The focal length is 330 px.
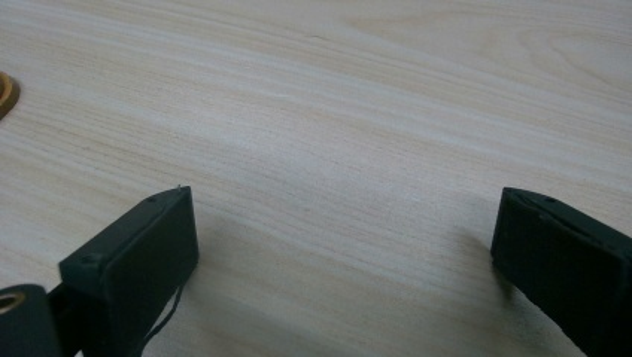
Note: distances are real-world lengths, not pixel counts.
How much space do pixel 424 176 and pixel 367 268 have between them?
0.038 m

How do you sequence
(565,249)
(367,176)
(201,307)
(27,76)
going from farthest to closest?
(27,76) > (367,176) > (201,307) > (565,249)

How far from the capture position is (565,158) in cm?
11.6

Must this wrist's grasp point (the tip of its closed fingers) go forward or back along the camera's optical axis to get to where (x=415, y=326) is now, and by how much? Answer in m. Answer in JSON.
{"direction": "back", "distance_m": 0.022}

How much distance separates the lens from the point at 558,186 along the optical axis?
0.110 metres

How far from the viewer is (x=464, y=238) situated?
0.102m

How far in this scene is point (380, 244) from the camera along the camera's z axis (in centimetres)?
10.1

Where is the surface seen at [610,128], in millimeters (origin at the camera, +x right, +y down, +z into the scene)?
(112, -19, 122)

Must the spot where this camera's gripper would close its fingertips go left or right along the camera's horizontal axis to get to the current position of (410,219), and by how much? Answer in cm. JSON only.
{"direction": "right", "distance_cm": 2.2}

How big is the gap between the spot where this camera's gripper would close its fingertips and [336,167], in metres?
0.010

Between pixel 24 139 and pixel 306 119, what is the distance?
4.07 inches

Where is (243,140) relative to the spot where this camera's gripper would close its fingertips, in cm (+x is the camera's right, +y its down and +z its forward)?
(-3.5, -2.0, 0.6)

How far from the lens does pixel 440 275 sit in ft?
0.316

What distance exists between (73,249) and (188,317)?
0.043 metres

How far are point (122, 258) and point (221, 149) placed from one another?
6.4 cm

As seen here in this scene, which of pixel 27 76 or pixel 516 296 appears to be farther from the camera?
pixel 27 76

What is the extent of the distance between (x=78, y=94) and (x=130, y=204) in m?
0.058

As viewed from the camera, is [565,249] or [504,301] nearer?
[565,249]

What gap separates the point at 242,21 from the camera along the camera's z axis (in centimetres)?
14.9

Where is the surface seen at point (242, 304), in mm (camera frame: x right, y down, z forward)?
(-21, 36, 92)

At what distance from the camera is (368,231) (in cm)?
10.3

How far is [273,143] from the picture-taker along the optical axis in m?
0.118

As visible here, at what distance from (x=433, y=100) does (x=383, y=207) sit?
0.051m

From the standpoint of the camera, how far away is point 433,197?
10.8cm

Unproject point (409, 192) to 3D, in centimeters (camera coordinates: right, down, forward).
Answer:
(3.2, 0.5, 10.9)

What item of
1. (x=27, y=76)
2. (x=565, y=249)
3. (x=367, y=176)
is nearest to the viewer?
(x=565, y=249)

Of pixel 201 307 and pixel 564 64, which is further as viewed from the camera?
pixel 564 64
